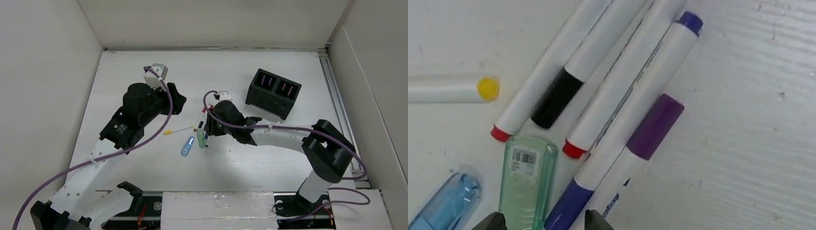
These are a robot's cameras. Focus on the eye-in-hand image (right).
<question>Relative to the gripper, how far over to the left or right is the markers @ x=650, y=82? I need it in centimetres.</question>
<answer>4.7 centimetres right.</answer>
<question>Still short of the markers @ x=650, y=82 after the jaws advance 5 centimetres straight ahead? (yes/no)</question>
<answer>Yes.</answer>
